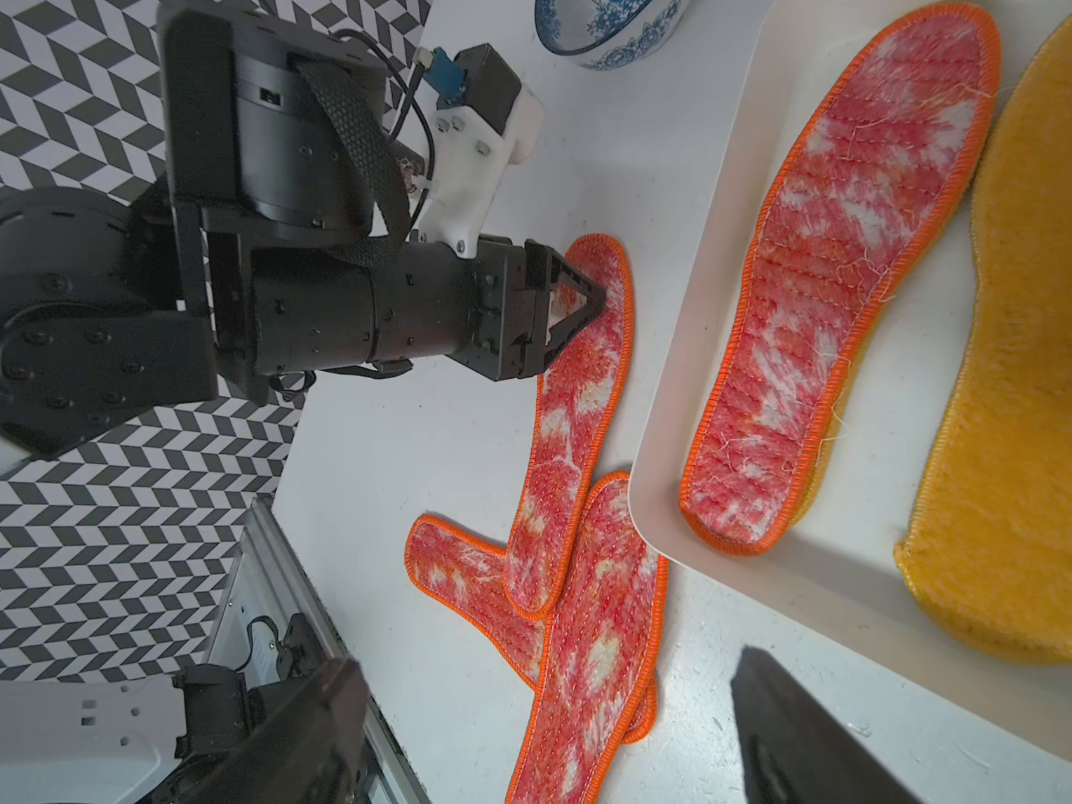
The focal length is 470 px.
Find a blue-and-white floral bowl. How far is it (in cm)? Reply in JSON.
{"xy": [608, 7], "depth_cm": 33.7}
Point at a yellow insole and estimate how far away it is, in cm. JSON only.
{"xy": [1024, 548], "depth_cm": 16.9}
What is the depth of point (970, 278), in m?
0.197
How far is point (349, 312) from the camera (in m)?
0.213
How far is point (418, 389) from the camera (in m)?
0.437
